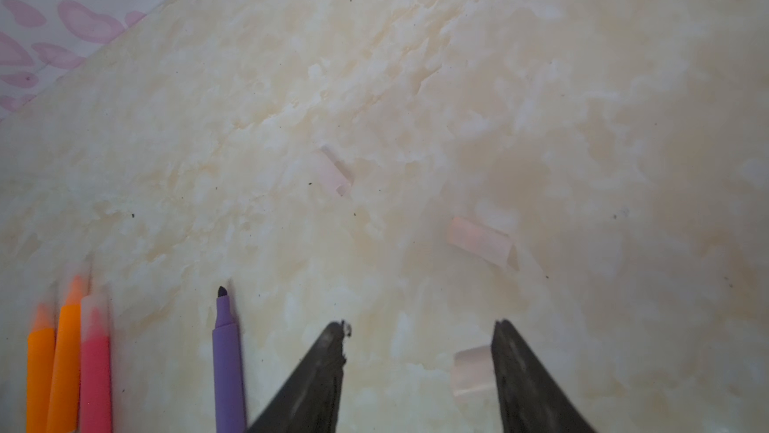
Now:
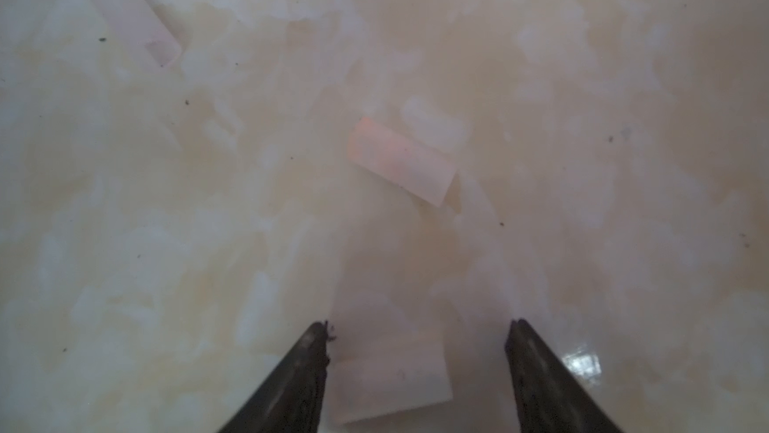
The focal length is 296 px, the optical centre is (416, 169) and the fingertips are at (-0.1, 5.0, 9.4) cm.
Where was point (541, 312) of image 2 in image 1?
[581, 336]
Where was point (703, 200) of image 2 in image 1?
[689, 254]
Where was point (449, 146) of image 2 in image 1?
[507, 228]
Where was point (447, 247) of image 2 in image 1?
[512, 293]
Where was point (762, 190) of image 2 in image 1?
[736, 245]
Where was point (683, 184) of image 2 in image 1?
[672, 244]
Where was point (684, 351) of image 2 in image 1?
[692, 364]
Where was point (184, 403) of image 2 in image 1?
[364, 393]
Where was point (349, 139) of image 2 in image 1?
[446, 229]
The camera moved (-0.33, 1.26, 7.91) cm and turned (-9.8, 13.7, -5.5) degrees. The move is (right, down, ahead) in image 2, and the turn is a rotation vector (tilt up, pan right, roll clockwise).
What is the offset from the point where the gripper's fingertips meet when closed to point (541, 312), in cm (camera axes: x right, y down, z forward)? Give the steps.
In image 1: (581, 336)
Lens distortion: small
With the camera's turn undone = (581, 336) rotated by (9.8, -13.7, 5.5) degrees = (478, 273)
Parallax in x = 478 - 541 = -63 px
Pixels from centre = 478 - 416 = 62 px
Depth = (focal length · move right - pixels from centre · move ahead) / parallax = (296 · (-0.33) - 62 · 7.91) / (-63) = (-97.68 - 490.42) / (-63) = -588.1 / (-63) = 9.3 cm
Right of the camera ≈ 4.0 cm
Down from the camera ≈ 4.2 cm
From the fingertips = (right, down, depth) - fingertips = (4.0, 4.2, 9.3) - (-0.1, 5.0, 9.4) = (4.1, -0.8, -0.1) cm
Between the fingers? maybe
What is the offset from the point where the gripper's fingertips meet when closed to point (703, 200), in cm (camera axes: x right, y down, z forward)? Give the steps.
In image 1: (689, 254)
Lens distortion: small
With the camera's turn undone = (689, 254) rotated by (9.8, -13.7, 5.5) degrees = (568, 210)
Parallax in x = 568 - 703 = -135 px
Pixels from centre = 568 - 416 = 152 px
Depth = (focal length · move right - pixels from centre · move ahead) / parallax = (296 · (-0.33) - 152 · 7.91) / (-135) = (-97.68 - 1202.32) / (-135) = -1300 / (-135) = 9.6 cm
Right of the camera = (x - centre x) · depth / focal length = (703 - 416) · 9.6 / 296 = 9.3 cm
Down from the camera = (y - centre y) · depth / focal length = (200 - 169) · 9.6 / 296 = 1.0 cm
From the fingertips = (right, down, depth) - fingertips = (9.3, 1.0, 9.6) - (-0.1, 5.0, 9.4) = (9.4, -4.0, 0.2) cm
Between the fingers? no
